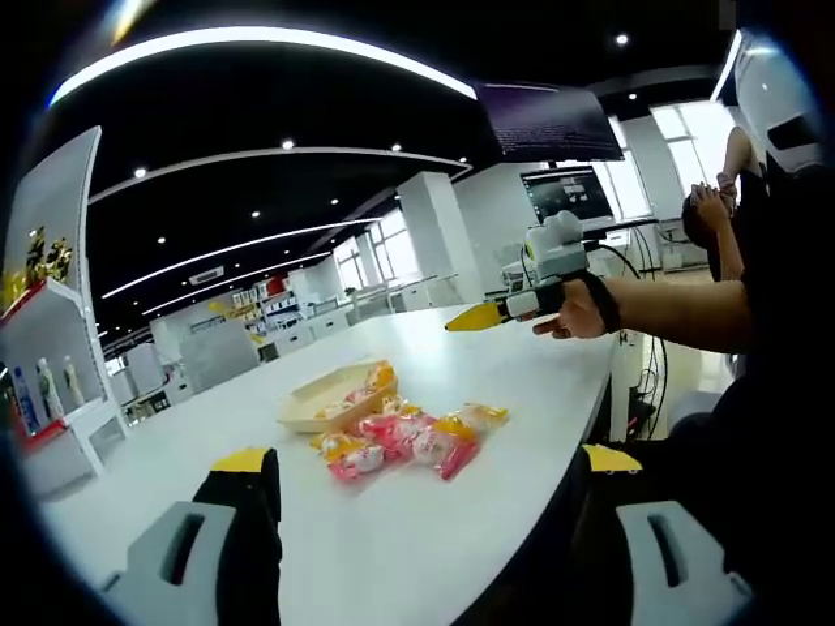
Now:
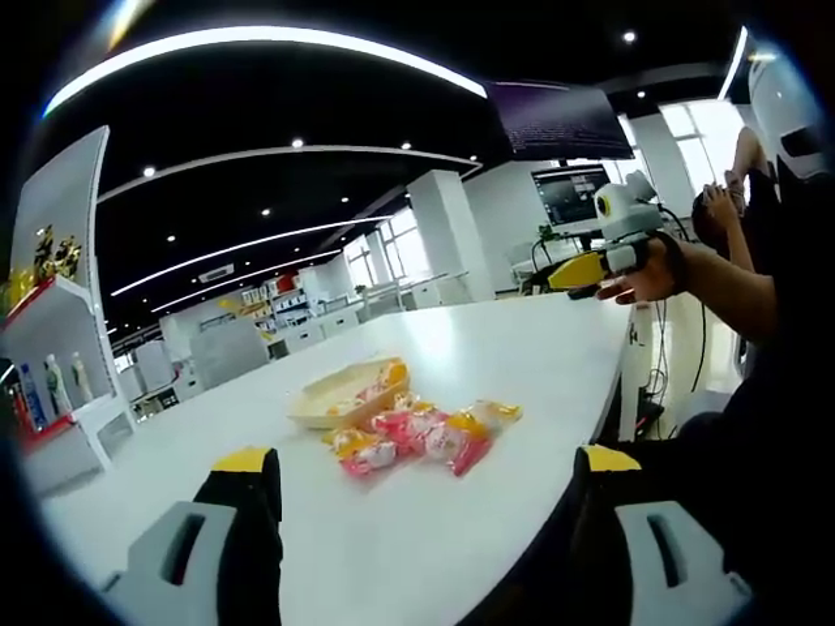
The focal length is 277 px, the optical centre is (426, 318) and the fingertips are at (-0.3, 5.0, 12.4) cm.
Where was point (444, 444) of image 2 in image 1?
[431, 447]
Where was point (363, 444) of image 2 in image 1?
[351, 448]
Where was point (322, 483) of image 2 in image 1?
[313, 486]
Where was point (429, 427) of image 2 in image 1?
[416, 431]
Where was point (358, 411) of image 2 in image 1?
[346, 414]
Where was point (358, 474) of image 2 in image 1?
[346, 477]
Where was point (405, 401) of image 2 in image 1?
[392, 404]
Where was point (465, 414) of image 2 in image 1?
[452, 417]
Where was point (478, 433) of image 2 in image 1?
[465, 437]
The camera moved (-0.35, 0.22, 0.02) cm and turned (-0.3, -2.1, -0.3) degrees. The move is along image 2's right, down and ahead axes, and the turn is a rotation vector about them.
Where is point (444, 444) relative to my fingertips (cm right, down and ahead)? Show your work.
Same point in image 1: (431, 447)
Lens distortion: small
Corrected for the turn = (431, 447) rotated by (0.3, 2.1, 0.3) degrees = (440, 445)
Parallax in x = 440 − 444 = -4 px, too small to triangulate
Depth by eye ≈ 22.9 cm
Right of the camera ≈ 1.5 cm
Down from the camera ≈ 11.2 cm
From the fingertips = (right, down, depth) − fingertips = (1.5, 11.2, 22.9) − (-0.3, 5.0, 12.4) = (1.8, 6.2, 10.5) cm
Between the fingers? no
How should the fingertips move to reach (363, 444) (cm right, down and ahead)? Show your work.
Same point in image 1: (351, 448)
Lens distortion: small
Corrected for the turn = (351, 448) rotated by (0.3, 2.1, 0.3) degrees = (361, 445)
Parallax in x = 361 − 363 = -2 px, too small to triangulate
Depth by eye ≈ 26.1 cm
Right of the camera ≈ -6.6 cm
Down from the camera ≈ 13.1 cm
From the fingertips = (right, down, depth) − fingertips = (-6.6, 13.1, 26.1) − (-0.3, 5.0, 12.4) = (-6.3, 8.1, 13.7) cm
Between the fingers? no
